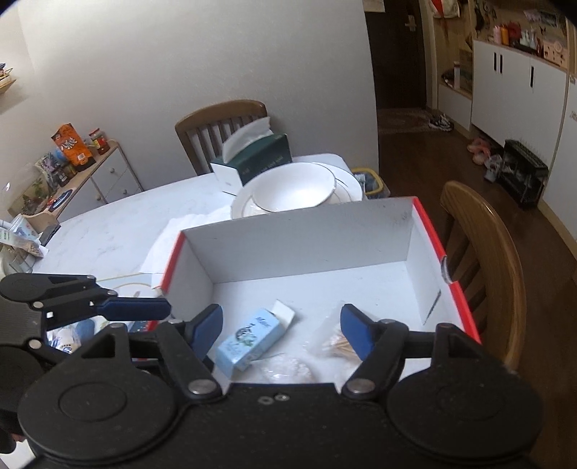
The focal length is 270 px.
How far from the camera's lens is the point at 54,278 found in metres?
0.144

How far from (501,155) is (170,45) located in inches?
91.70

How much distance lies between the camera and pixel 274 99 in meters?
1.069

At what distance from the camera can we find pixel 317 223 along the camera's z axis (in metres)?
0.298

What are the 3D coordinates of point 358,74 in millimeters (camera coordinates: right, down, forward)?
(333, -760, 978)

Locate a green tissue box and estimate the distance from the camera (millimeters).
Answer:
[252, 159], 486 millimeters

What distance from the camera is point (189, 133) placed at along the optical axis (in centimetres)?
114.6

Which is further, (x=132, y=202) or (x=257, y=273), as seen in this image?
(x=132, y=202)

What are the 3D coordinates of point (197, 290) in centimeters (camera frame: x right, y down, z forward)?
(-10.9, 5.5, 32.7)

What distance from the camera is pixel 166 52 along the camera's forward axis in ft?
2.820

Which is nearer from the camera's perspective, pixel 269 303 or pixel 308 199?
pixel 269 303

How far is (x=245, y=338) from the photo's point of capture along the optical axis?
27.7 centimetres

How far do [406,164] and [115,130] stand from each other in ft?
6.311

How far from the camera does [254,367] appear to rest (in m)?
0.278

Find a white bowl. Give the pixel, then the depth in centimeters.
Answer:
(294, 188), 39.0 centimeters

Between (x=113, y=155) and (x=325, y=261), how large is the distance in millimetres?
1281

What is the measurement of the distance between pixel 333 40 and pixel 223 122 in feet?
2.032

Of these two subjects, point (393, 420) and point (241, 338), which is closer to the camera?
point (393, 420)

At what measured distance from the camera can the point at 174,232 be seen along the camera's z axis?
0.491 m

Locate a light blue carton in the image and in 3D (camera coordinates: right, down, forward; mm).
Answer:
(249, 337), at (-36, 98, 276)
